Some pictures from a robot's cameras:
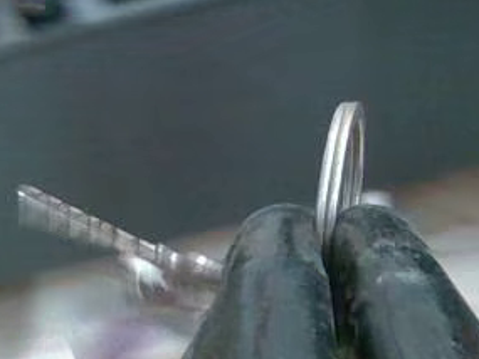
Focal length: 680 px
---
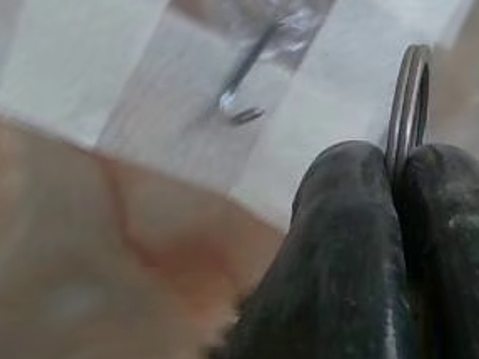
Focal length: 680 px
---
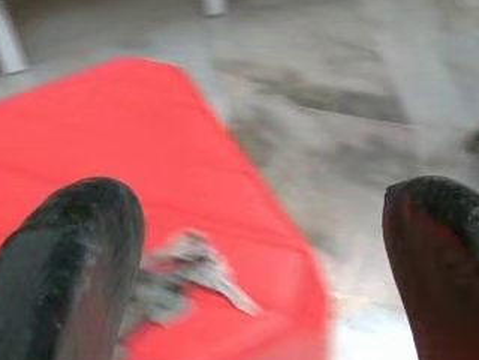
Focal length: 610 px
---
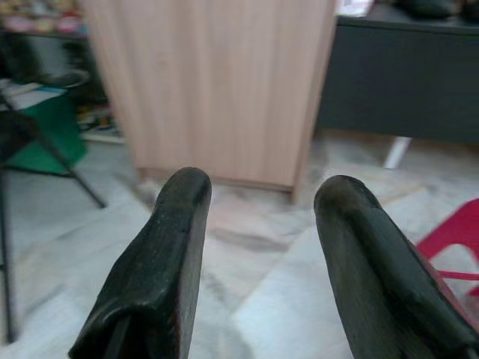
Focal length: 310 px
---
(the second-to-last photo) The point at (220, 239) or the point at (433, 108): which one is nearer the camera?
the point at (220, 239)

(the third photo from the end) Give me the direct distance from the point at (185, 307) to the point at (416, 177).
102mm

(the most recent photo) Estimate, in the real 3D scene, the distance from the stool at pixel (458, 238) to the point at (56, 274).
1000mm

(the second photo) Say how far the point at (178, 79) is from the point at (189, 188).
27mm

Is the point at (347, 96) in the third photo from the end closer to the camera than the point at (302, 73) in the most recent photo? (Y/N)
Y

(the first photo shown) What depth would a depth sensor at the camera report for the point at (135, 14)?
842mm

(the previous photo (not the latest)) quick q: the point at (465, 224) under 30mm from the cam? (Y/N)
N

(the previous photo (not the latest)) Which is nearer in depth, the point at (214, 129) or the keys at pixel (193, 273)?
the keys at pixel (193, 273)

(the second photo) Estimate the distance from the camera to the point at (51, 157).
138mm

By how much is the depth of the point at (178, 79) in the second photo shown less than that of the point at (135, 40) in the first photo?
715mm

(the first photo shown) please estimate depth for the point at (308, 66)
891mm

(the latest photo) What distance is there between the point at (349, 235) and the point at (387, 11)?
1019mm

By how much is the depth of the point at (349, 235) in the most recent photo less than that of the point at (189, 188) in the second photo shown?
79mm

